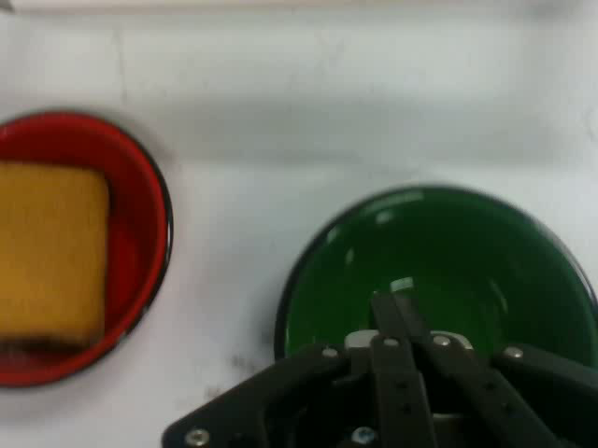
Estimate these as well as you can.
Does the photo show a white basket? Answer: no
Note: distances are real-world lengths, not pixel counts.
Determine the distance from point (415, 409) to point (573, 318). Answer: 20.3 cm
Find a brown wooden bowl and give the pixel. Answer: I'd need a view that shows the brown wooden bowl, and this one doesn't.
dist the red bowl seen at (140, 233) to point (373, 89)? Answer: 16.2 cm
